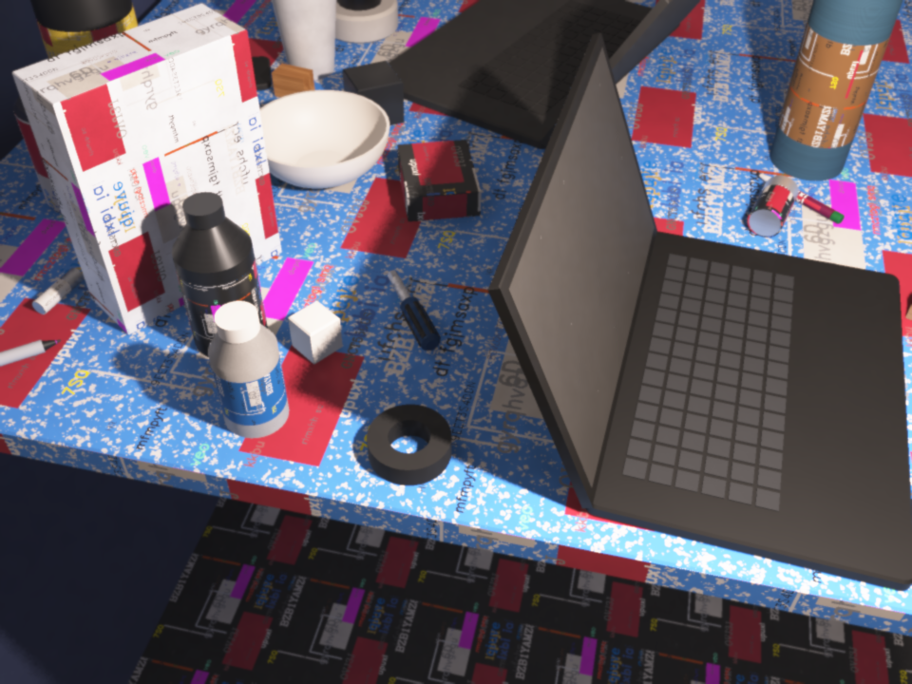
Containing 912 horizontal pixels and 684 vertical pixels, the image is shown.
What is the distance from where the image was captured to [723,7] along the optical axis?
1.254 m

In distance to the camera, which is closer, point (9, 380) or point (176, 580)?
point (9, 380)

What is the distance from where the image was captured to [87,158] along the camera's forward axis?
0.690 metres

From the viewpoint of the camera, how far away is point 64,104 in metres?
0.656

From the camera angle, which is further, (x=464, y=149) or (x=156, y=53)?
(x=464, y=149)

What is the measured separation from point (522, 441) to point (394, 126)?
45.7 centimetres

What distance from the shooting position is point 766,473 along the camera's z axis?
69.2cm

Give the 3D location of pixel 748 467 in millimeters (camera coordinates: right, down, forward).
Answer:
(214, 92, 696)

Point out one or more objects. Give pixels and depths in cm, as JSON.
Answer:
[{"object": "bottle", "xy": [214, 265], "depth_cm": 71.8}, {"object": "battery", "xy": [772, 206], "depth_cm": 88.9}]

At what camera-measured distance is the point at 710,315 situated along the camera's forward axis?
0.812 metres

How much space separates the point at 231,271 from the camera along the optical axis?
725 millimetres

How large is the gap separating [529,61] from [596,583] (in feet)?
3.183

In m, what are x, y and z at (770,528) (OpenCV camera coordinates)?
(0.219, 0.130, 0.660)

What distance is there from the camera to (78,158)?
685 millimetres

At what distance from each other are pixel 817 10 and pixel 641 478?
490 mm

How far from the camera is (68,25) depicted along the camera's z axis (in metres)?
0.858

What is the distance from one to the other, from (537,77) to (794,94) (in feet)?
0.965

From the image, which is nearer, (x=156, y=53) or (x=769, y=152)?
(x=156, y=53)
